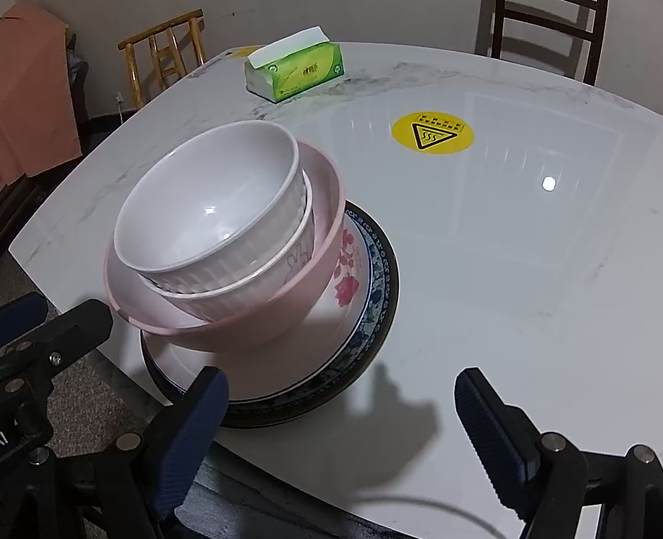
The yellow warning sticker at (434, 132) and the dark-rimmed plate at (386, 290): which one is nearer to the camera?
The dark-rimmed plate.
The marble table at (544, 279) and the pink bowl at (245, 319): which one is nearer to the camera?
The pink bowl.
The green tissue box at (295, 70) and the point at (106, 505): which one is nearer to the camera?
The point at (106, 505).
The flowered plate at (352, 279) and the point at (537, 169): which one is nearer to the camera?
The flowered plate at (352, 279).
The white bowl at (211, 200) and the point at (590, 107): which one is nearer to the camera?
The white bowl at (211, 200).
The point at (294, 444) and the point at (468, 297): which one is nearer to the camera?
The point at (294, 444).
